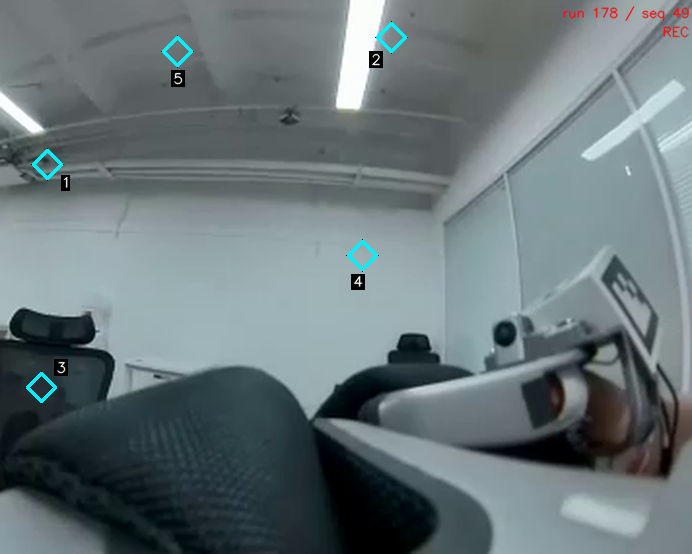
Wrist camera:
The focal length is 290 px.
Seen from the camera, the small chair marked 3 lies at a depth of 0.72 m.
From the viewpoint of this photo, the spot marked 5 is 2.24 m away.
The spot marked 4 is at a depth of 3.32 m.
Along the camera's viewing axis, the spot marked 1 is 2.44 m out.
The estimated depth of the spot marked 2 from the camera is 2.26 m.
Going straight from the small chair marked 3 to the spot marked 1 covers 3.72 m.
